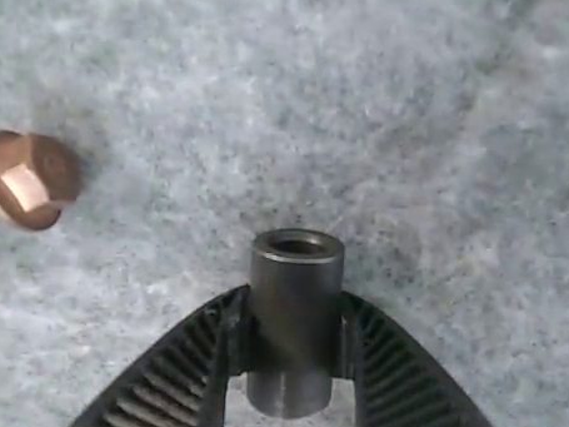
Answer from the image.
What's the camera's distance to the surface at (475,221)? (Unit: cm) Roughly is fine. Format: JSON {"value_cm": 12}
Range to the surface at (370,218)? (Unit: cm) Roughly is fine. Format: JSON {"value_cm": 12}
How far does the camera sit from the surface at (61,85)? (Unit: cm) Roughly is fine. Format: JSON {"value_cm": 12}
I'm trying to tell which is farther from the camera, the surface at (248,74) or the surface at (25,411). Format: JSON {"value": "surface at (25,411)"}
Which sits in front relative to the camera, the surface at (520,84) or the surface at (34,390)? Format: JSON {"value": "surface at (520,84)"}
